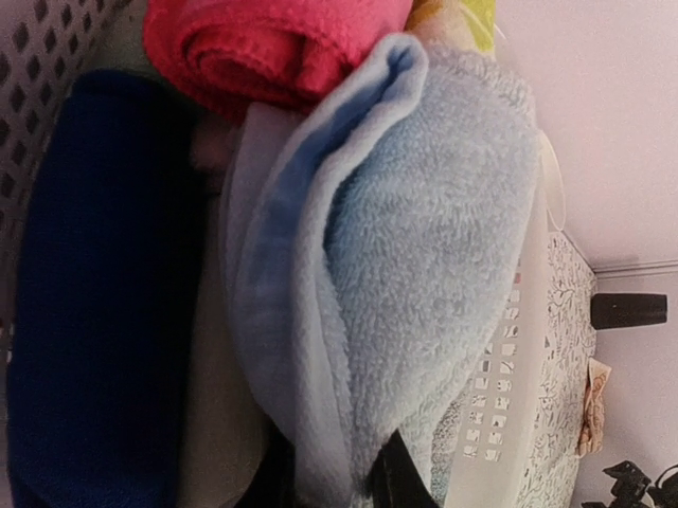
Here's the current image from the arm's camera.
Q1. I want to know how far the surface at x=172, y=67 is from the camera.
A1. 8.8 cm

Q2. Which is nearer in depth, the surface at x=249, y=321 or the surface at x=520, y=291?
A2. the surface at x=249, y=321

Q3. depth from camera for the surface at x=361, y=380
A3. 7.2 cm

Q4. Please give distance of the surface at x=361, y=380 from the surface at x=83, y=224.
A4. 8.4 cm

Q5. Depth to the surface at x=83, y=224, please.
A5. 8.4 cm

